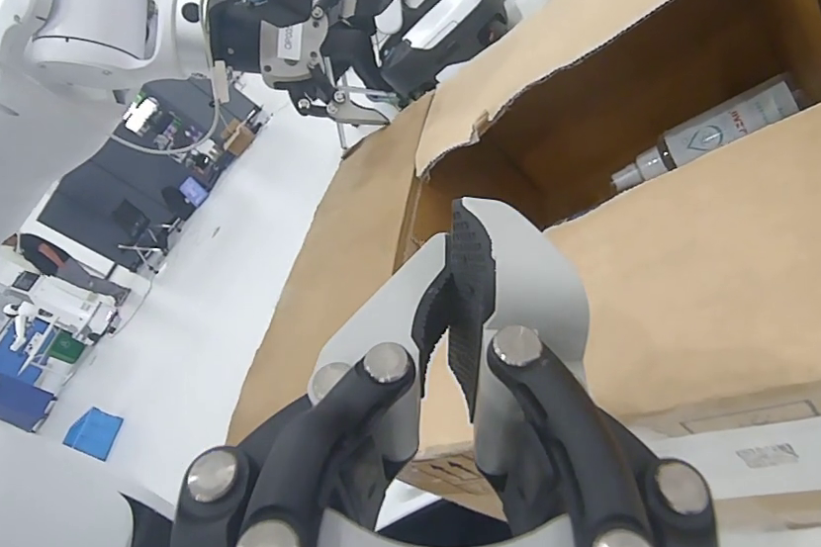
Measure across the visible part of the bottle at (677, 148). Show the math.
True span ~ 13.4 cm
Opposite edges: (612, 181), (794, 90)
Span in pixels = sqrt((794 - 612)**2 + (181 - 90)**2) = 203 px
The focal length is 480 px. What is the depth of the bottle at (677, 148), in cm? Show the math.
Depth = focal length * true span / span in pixels = 480 * 13.4 / 203 = 31.7 cm
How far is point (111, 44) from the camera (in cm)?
33.9
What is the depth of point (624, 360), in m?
0.149
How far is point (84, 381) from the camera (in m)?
3.800
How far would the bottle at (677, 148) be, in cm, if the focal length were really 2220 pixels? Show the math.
Depth = focal length * true span / span in pixels = 2220 * 13.4 / 203 = 146.5 cm
